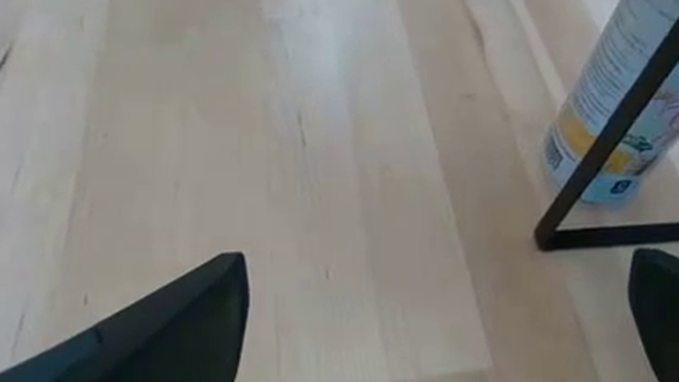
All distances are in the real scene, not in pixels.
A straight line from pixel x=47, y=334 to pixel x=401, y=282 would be 15.1 centimeters long.
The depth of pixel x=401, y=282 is 27.1 centimeters.
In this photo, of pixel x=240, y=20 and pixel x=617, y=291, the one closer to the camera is pixel x=617, y=291.
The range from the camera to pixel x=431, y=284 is 27.2 centimeters.
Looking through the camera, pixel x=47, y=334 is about 24.7 centimeters away.
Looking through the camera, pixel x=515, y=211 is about 30.0 centimeters away.
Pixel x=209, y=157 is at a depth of 30.5 centimeters.
